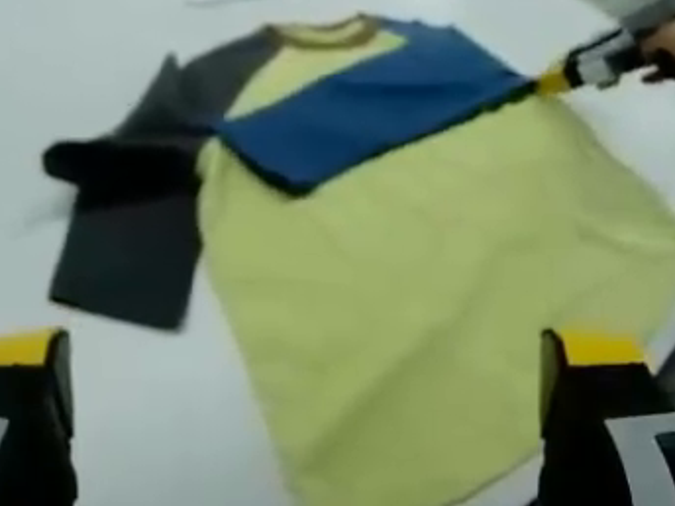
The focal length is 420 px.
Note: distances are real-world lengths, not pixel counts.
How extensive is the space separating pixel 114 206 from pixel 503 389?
0.258 m

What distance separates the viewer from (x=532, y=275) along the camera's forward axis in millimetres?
249

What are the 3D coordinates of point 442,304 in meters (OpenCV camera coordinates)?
(0.059, 0.031, 0.232)

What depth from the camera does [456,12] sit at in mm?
477

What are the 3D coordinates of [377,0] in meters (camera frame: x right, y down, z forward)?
(0.059, -0.325, 0.474)

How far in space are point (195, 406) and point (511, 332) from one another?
0.567 ft

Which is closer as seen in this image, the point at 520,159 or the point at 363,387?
the point at 363,387

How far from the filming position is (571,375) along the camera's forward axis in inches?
3.27

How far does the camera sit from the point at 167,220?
0.245 m

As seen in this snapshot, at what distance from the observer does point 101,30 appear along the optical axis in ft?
1.242

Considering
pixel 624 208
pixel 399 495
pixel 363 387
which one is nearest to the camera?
pixel 399 495

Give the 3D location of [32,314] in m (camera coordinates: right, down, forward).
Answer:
(-0.173, 0.047, 0.194)

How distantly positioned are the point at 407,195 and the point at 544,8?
1.781ft

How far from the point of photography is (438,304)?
233mm

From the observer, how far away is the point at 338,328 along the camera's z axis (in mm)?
220

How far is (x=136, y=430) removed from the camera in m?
0.174

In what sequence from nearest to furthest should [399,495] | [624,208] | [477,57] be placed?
[399,495], [624,208], [477,57]

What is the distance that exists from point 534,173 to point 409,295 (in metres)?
0.159

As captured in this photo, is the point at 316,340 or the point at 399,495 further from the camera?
the point at 316,340

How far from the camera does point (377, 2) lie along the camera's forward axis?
46.7cm

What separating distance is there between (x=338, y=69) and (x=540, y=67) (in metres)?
0.253

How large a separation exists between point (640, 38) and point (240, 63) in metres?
0.369

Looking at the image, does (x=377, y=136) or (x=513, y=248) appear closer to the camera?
(x=513, y=248)
